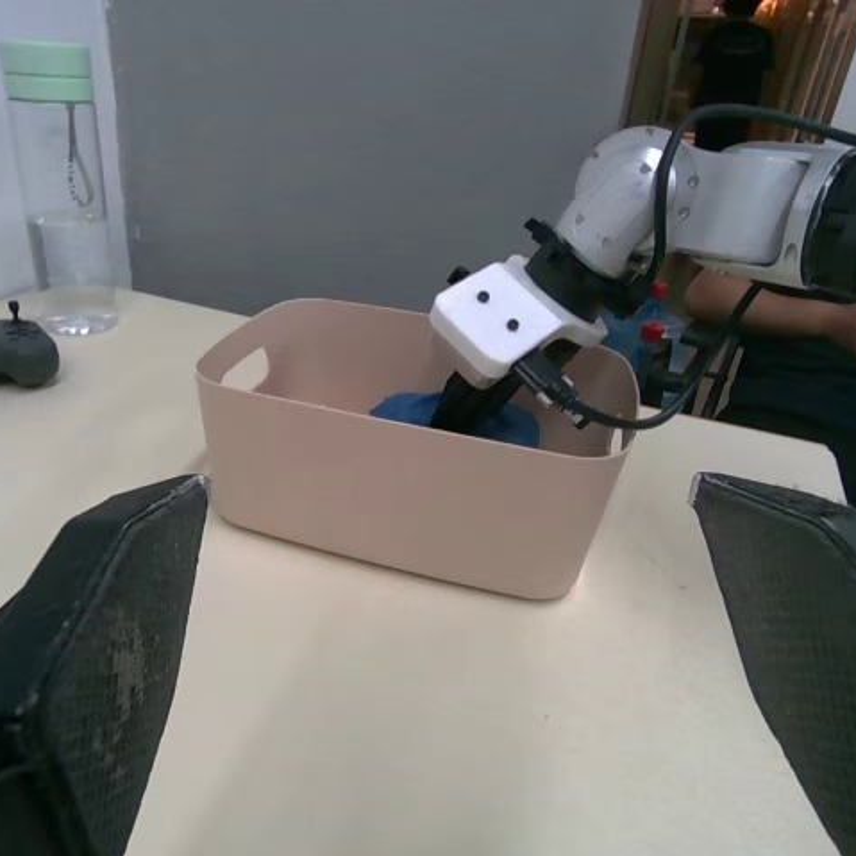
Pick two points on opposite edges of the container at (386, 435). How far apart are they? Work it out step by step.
Real size ≈ 21.0 cm
Edges: (199, 386), (609, 494)
Size in the image = √((609 − 199)² + (494 − 386)²) = 424 px
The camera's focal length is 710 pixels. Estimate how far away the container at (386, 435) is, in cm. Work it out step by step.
Depth = focal length × real size / size in the image = 710 × 21.0 / 424 = 35.2 cm
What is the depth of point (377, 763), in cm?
28.2
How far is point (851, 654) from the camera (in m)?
0.068
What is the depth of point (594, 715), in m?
0.308
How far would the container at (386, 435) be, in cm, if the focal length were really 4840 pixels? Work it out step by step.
Depth = focal length × real size / size in the image = 4840 × 21.0 / 424 = 239.7 cm
